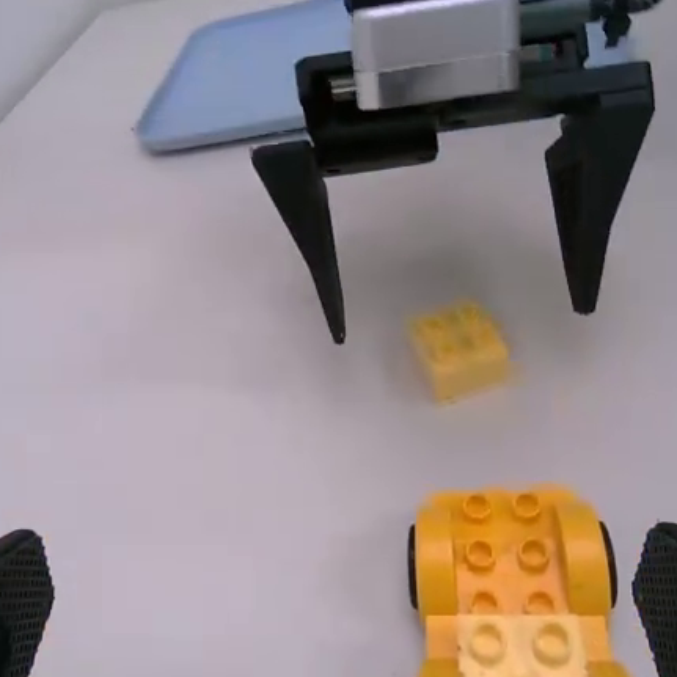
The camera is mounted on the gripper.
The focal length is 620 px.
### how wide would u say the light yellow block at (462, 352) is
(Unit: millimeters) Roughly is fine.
35 mm

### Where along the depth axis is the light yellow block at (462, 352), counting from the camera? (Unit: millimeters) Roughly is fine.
254 mm

